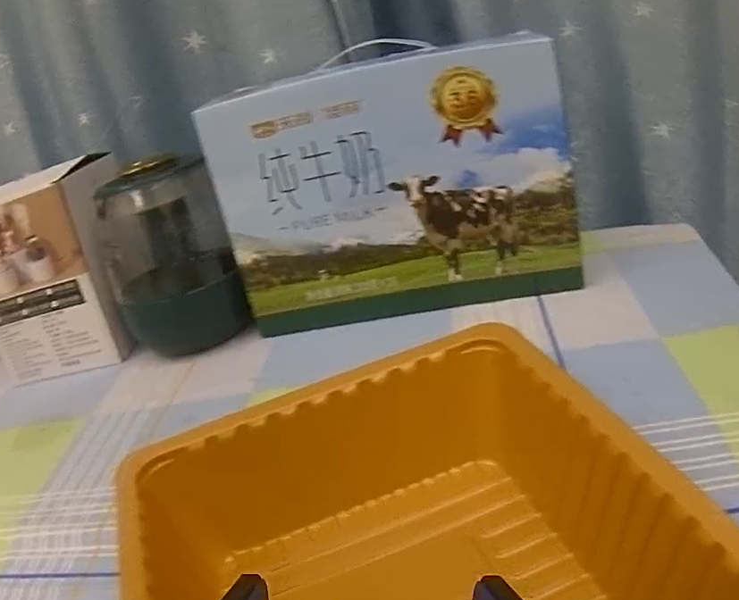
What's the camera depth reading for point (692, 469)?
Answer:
0.314 meters
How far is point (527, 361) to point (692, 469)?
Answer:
0.108 meters
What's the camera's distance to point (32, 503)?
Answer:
0.417 meters
